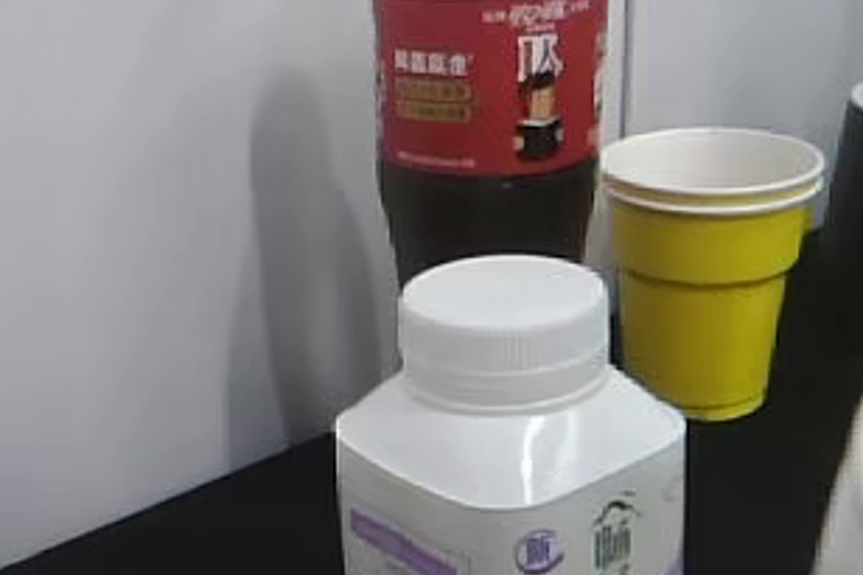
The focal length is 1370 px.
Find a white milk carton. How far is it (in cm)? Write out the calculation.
Location: (508, 469)
Edge pixels: (342, 538), (682, 513)
Size in the image = √((682 - 342)² + (538 - 513)²) = 341 px
Actual size ≈ 6.7 cm
Depth = focal length · actual size / size in the image = 1370 · 6.7 / 341 = 26.9 cm
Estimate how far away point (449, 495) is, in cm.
25.0
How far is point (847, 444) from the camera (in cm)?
45.1
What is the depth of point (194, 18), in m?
0.39
